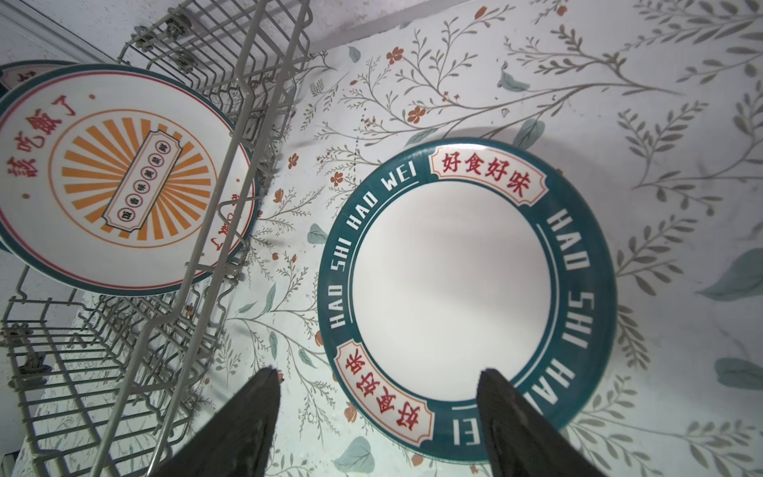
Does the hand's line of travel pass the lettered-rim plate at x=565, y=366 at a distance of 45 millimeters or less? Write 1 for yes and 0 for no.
0
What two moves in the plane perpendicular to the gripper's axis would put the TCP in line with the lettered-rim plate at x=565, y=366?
right: 91 millimeters; down: 24 millimeters
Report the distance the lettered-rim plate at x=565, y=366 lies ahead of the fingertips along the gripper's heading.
roughly 24 millimeters
